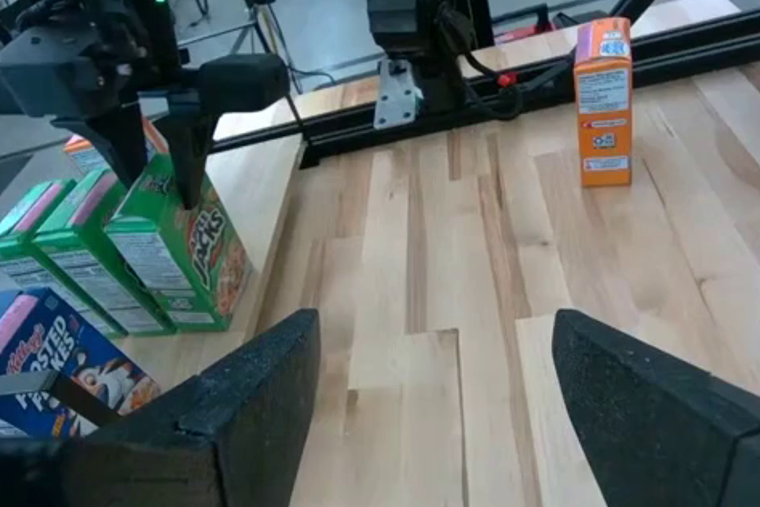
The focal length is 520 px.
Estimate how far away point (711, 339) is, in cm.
34.3
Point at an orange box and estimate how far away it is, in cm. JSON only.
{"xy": [602, 50], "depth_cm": 40.2}
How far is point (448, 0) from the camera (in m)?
0.529
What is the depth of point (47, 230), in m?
0.355
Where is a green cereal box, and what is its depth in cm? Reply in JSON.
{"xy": [178, 243], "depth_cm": 36.4}
